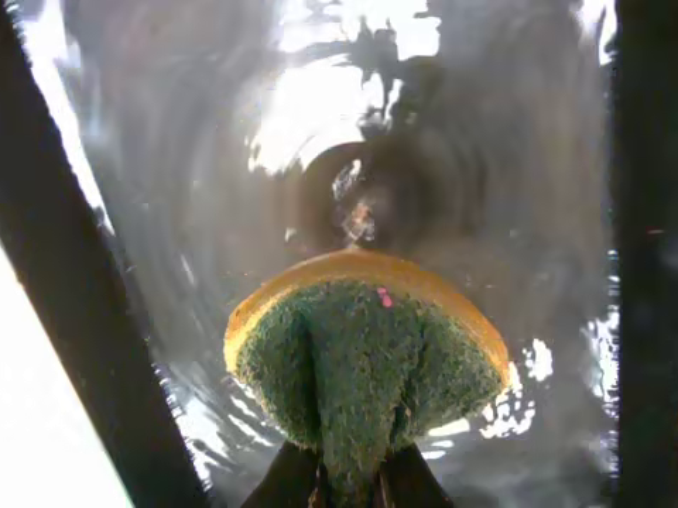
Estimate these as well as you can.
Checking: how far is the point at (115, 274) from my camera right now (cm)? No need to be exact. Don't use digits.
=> seventeen centimetres
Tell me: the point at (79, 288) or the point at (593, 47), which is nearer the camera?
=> the point at (593, 47)
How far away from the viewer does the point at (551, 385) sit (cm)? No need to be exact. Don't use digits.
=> seventeen centimetres
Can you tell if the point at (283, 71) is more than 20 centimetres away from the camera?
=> no
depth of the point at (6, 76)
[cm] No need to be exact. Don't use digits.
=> fourteen centimetres
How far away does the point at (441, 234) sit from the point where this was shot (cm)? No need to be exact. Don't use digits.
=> sixteen centimetres
